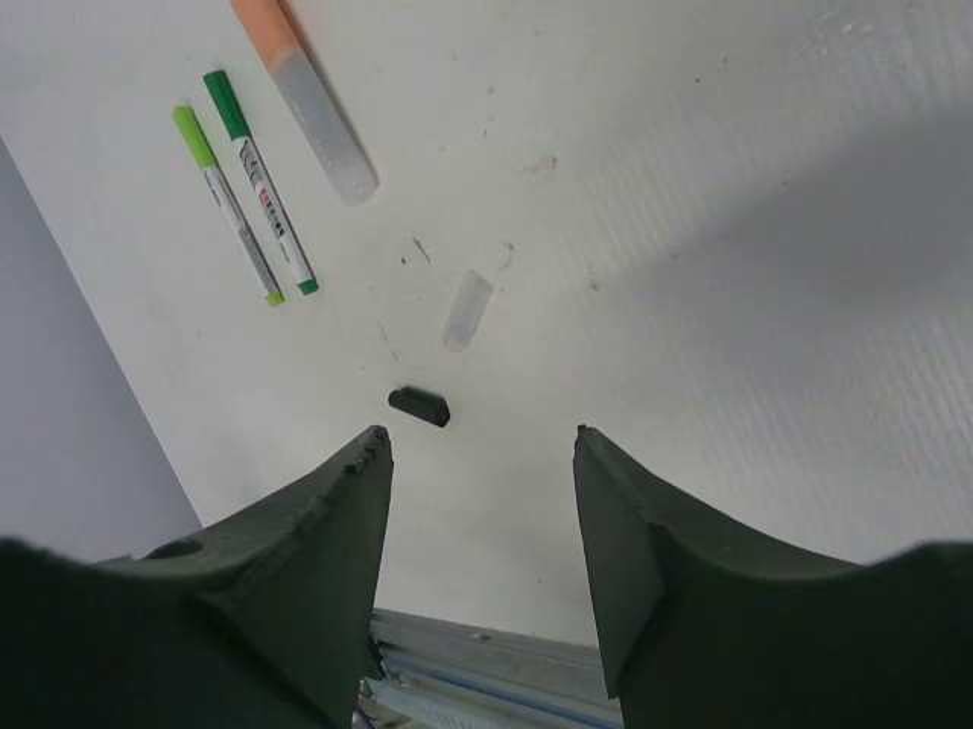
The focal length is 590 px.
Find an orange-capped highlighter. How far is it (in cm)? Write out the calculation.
Location: (268, 29)
Opposite edges: (289, 105), (323, 86)
Apparent size = sqrt((323 - 289)**2 + (105 - 86)**2) = 39 px
Real size ~ 2.0 cm
Distance = focal length * real size / apparent size = 590 * 2.0 / 39 = 30.3 cm
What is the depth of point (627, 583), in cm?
9.3
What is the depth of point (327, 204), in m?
0.328
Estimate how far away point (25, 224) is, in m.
0.755
